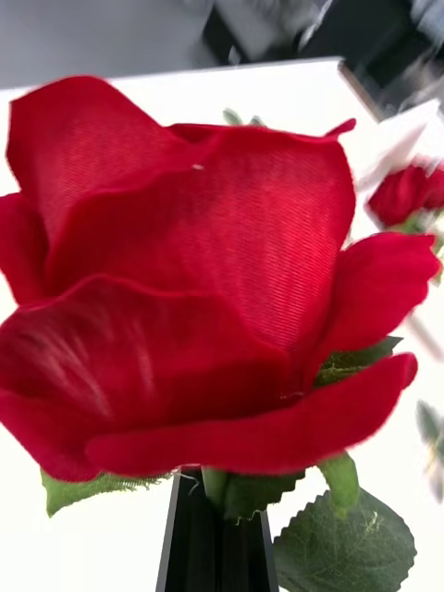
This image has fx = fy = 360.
Say whether the spot at x=24, y=33 sits closer to the lens than the spot at x=306, y=4 does. Answer in JSON.
=> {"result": true}
Say the depth of the spot at x=404, y=124. Report lengths in centimeters. Answer in JSON.
=> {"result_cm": 52.8}
Depth ordering question: the spot at x=392, y=468 in front of the spot at x=247, y=107 relative to the camera? Answer in JSON.
=> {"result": true}
Now determine: the spot at x=408, y=219 or the spot at x=36, y=516, which is farther from the camera? Answer in JSON.
=> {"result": "spot at x=408, y=219"}
